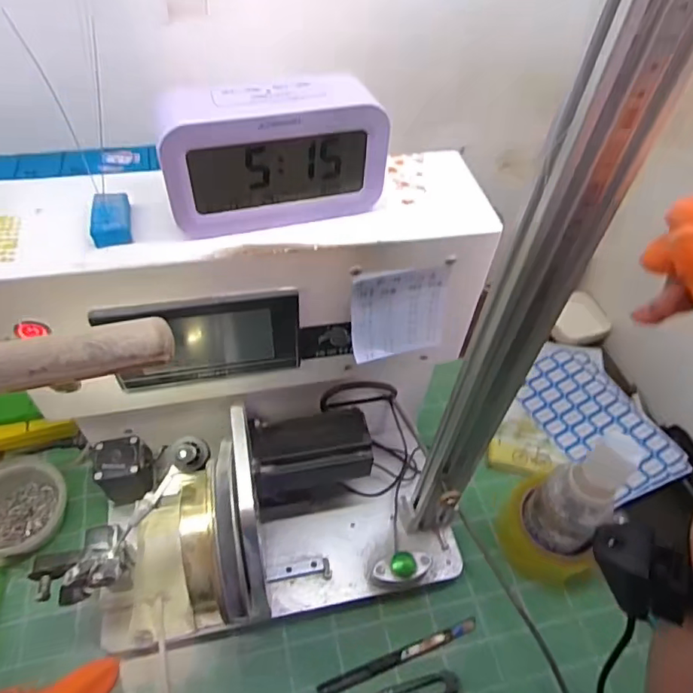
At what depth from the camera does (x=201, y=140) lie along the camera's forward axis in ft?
0.960

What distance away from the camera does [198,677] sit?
47.8cm

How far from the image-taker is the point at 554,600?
1.799 ft

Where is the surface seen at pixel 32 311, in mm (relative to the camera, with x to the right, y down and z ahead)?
(-199, -22, 335)

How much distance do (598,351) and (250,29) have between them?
0.578 metres

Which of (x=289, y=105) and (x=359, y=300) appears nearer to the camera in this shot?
(x=289, y=105)

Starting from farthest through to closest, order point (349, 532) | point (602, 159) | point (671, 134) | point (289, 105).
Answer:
1. point (671, 134)
2. point (349, 532)
3. point (289, 105)
4. point (602, 159)

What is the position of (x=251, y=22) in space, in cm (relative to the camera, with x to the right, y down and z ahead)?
(-8.6, -29.5, 48.3)

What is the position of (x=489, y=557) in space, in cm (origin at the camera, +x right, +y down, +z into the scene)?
(14.8, 21.8, 54.8)

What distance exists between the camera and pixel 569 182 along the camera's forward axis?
0.757ft

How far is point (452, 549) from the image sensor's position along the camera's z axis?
546mm

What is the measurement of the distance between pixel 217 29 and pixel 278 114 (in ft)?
0.846

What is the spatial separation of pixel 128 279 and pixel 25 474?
0.362m

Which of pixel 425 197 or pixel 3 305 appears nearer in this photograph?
pixel 3 305

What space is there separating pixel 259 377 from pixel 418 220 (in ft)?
0.595

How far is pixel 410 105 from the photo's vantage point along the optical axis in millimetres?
546

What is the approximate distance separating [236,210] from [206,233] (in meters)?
0.024

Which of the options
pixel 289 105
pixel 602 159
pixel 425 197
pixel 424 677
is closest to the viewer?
pixel 602 159

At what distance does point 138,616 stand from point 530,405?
49.4cm

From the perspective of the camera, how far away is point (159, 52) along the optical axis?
1.600 ft

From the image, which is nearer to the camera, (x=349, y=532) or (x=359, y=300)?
(x=359, y=300)

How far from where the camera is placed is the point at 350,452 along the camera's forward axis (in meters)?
0.505

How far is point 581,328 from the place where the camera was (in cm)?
74.8
